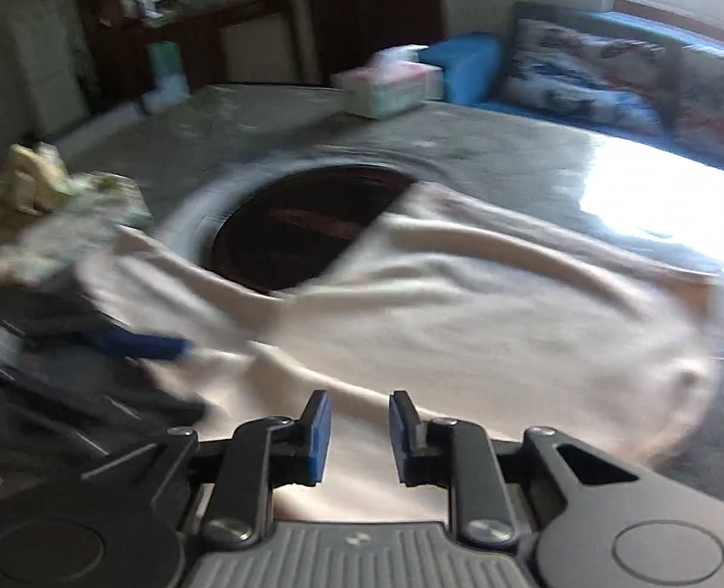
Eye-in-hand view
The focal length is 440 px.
**Question:** What's the camera's distance to the surface at (350, 41)? Answer in meters. Number only.
**Answer:** 2.39

**Question:** Give the depth of the surface at (426, 206) relative to the camera. Answer in meters. Number only.
**Answer:** 0.39

**Question:** Depth reading at the surface at (283, 11)? Answer in meters. Number only.
**Answer:** 2.24

**Question:** Is the surface at (690, 121) less than 2 m from the camera? Answer yes or no.
**Answer:** Yes.

**Question:** Is the surface at (626, 76) in front of the surface at (236, 452), as seen from the camera? Answer yes or no.
**Answer:** No.

